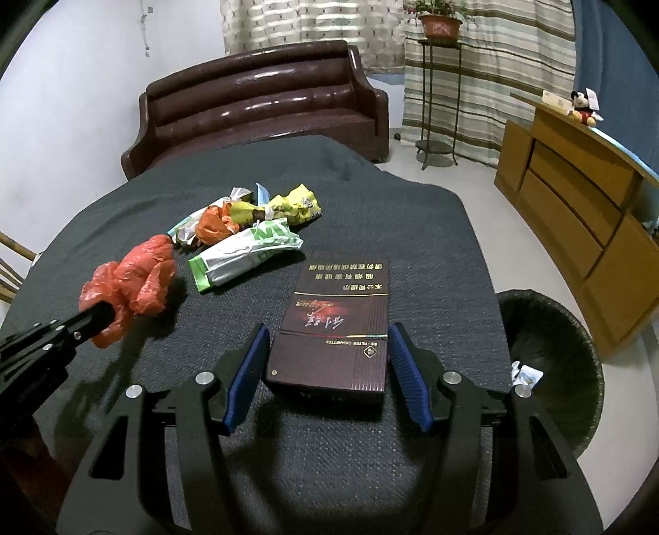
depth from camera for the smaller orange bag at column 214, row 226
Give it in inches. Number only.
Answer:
7.4
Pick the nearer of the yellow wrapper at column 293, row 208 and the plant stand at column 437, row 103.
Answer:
yellow wrapper
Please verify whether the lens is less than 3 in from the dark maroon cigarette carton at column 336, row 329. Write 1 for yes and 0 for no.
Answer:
0
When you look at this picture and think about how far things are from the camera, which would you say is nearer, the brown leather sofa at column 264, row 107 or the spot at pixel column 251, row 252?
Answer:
spot at pixel column 251, row 252
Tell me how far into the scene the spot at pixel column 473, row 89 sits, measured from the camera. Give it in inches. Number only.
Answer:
50.0
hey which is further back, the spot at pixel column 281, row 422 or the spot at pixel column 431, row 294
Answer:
spot at pixel column 431, row 294
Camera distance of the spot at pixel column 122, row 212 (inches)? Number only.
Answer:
11.9
